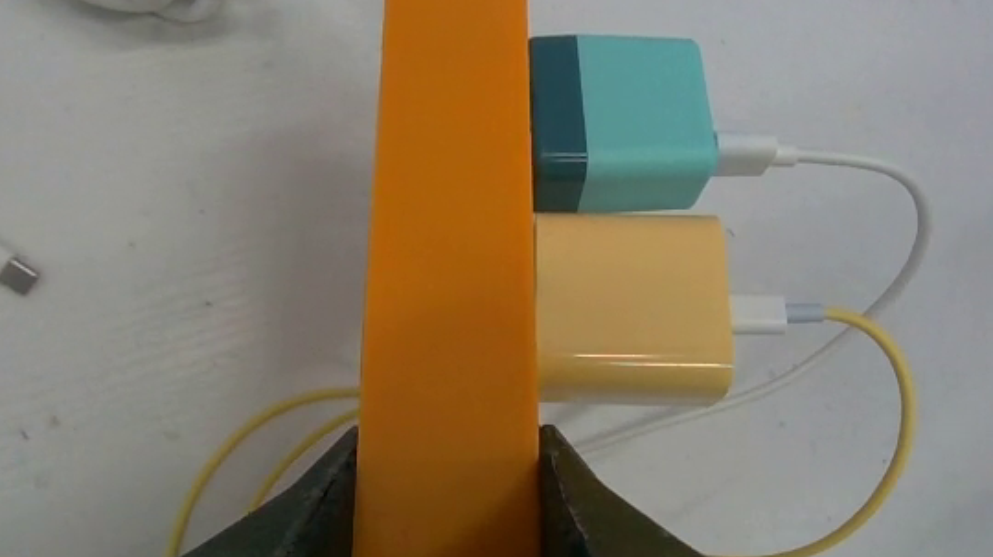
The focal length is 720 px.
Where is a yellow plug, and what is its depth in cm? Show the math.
Pixel: (627, 313)
Edge pixels: (635, 217), (635, 403)
Size in the image = 403 − 217 = 186 px
Physical size ≈ 4.1 cm
Distance from the camera = focal length × physical size ÷ size in the image = 720 × 4.1 ÷ 186 = 15.9 cm
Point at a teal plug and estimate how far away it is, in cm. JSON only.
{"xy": [618, 124], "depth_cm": 16.9}
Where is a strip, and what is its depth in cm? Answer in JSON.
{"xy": [444, 295], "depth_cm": 12.8}
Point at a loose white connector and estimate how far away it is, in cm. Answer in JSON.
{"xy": [11, 271], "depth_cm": 19.9}
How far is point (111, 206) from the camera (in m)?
0.21
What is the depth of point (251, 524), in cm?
9.4
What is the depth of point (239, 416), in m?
0.22
